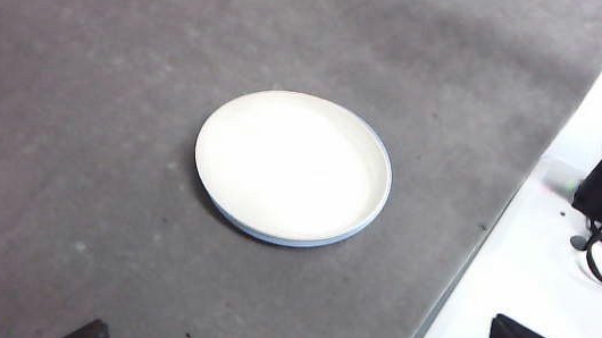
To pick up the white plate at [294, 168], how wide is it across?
My estimate is 205 mm.

